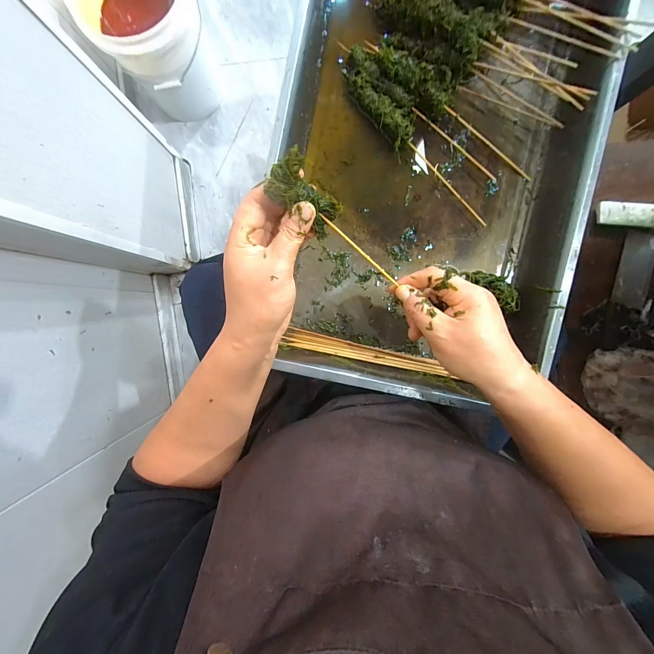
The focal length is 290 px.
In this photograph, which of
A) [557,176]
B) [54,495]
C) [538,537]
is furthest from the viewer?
[54,495]

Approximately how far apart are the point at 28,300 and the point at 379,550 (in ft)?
2.46

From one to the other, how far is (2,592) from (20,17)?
3.010ft

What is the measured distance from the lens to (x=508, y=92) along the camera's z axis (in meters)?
0.41

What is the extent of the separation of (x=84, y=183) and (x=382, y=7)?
58.7 cm

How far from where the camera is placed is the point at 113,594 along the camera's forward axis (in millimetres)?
169

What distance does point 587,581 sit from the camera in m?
0.17

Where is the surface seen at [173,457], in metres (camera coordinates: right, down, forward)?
(-0.144, 0.123, 0.273)

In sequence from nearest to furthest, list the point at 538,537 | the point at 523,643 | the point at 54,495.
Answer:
1. the point at 523,643
2. the point at 538,537
3. the point at 54,495

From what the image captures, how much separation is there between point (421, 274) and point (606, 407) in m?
0.69

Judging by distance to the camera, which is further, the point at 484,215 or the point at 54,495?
the point at 54,495

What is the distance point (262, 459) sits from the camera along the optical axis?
10.06 inches

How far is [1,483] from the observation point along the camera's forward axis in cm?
48.7

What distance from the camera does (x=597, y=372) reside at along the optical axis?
0.65 meters

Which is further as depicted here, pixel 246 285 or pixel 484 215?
pixel 484 215

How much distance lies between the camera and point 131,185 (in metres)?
0.71

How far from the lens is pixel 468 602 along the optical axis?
16.0cm

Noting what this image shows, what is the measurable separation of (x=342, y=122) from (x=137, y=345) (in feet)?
2.68

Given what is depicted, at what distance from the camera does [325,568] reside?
18.1cm

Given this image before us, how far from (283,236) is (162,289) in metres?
0.93

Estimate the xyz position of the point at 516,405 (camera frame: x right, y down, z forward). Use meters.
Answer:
(0.165, 0.068, 0.253)

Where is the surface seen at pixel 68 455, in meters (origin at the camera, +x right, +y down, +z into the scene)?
(-0.544, 0.271, 0.613)

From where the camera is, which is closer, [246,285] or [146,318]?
[246,285]
